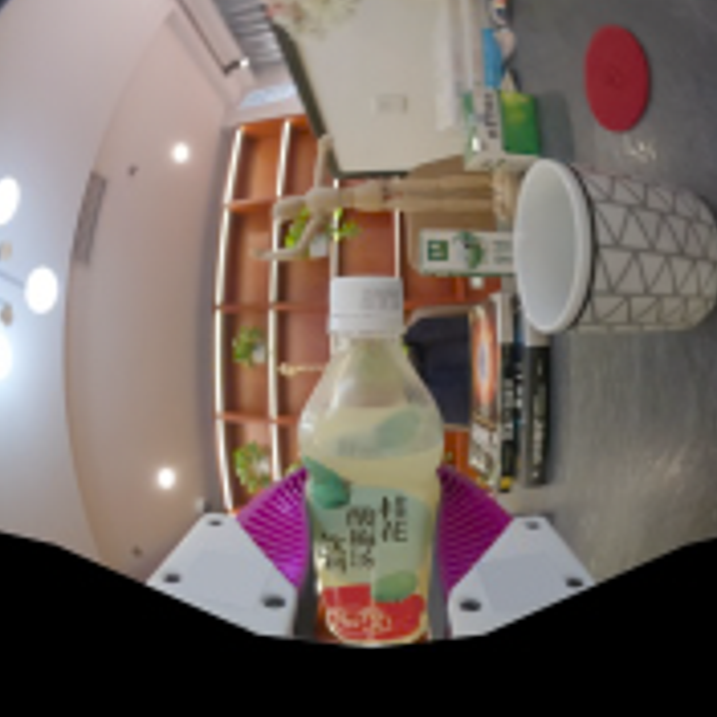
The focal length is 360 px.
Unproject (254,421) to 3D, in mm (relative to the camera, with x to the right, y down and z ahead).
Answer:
(-762, 472, 2517)

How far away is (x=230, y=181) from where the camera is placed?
248.8 centimetres

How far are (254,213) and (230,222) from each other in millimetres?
208

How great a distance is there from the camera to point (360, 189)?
1.393 feet

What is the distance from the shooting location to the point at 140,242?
178.9 cm

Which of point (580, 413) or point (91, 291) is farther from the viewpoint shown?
point (91, 291)

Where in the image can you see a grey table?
(710, 34)

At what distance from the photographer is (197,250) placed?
240.5cm

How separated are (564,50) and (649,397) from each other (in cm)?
29.9

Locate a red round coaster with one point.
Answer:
(621, 71)

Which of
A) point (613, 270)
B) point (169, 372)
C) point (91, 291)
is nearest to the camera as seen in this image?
point (613, 270)

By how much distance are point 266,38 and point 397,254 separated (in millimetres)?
2188

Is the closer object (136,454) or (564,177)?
(564,177)

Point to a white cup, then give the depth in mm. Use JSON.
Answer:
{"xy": [617, 250], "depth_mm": 99}

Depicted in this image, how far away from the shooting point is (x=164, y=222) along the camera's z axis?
77.97 inches

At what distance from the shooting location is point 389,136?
1.045 metres

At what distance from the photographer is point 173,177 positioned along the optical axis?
77.50 inches

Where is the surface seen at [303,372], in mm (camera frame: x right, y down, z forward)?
(-398, 107, 2559)

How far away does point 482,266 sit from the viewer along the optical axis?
40.9 cm

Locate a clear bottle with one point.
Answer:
(368, 442)

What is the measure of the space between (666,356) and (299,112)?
3.031 m
